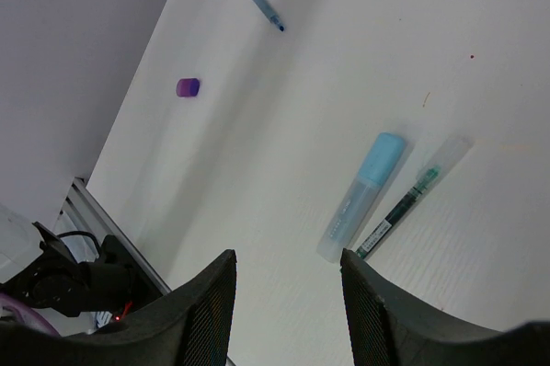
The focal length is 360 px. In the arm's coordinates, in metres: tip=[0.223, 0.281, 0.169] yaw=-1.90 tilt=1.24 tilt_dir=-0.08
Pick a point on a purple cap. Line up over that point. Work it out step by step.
Purple cap: at (187, 88)
Going straight down, the gripper lands at: (412, 284)
Gap right in the picture: about -0.270 m
Gap up in the picture: about 0.277 m
Picture right, in the arm's axes = (cos(yaw), sin(yaw)) = (cos(-1.90), sin(-1.90)) = (-0.323, -0.946)
Picture up, in the arm's axes = (-sin(yaw), cos(yaw)) = (0.946, -0.323)
Move = gap right * picture right + gap up * picture up = -0.270 * (-0.323, -0.946) + 0.277 * (0.946, -0.323) = (0.349, 0.166) m
Goal = tip + move = (0.223, 0.281) + (0.349, 0.166) = (0.572, 0.447) m
Length of the move = sqrt(0.349^2 + 0.166^2) = 0.386 m
Lined up to begin with (within 0.02 m)? 0.386 >= 0.02, so no
